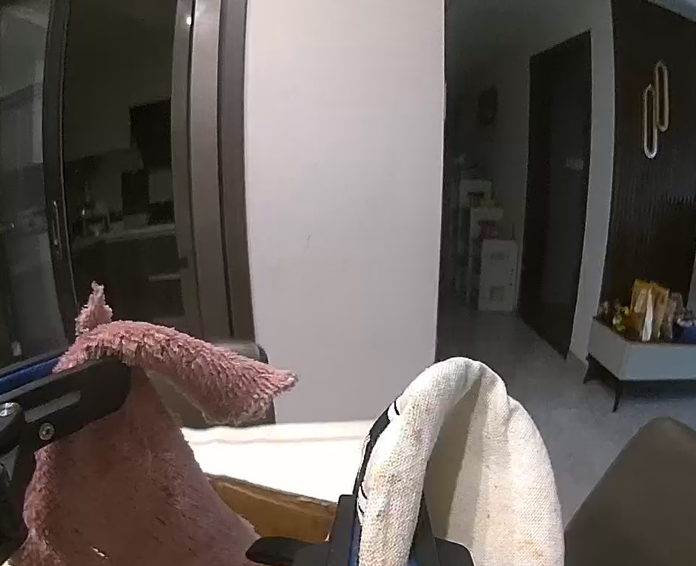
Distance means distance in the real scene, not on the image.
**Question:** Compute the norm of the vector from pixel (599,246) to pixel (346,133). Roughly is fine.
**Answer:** About 5 feet, straight-line.

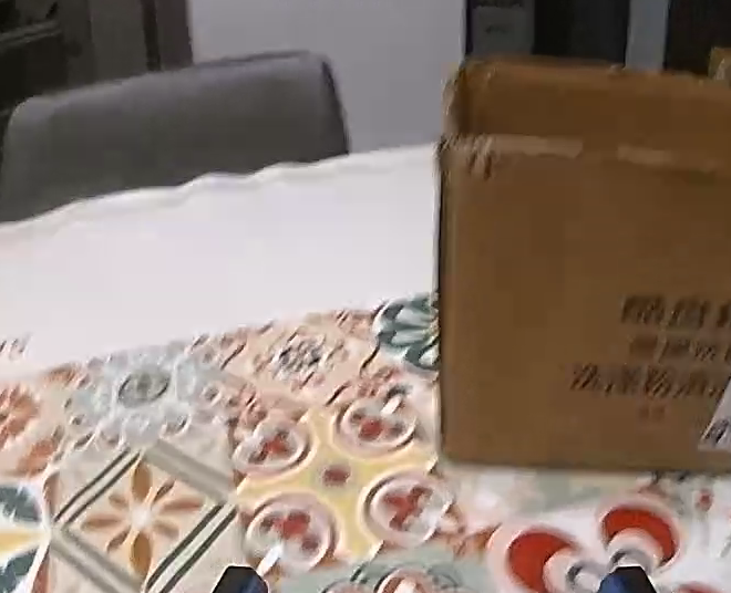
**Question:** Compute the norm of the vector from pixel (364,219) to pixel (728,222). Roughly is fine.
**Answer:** About 1 foot, straight-line.

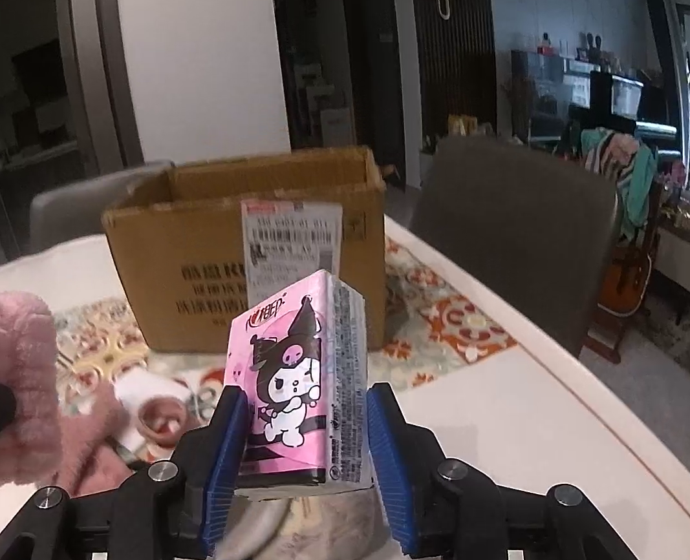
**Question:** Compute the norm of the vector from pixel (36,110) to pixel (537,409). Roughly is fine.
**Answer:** About 13 feet, straight-line.

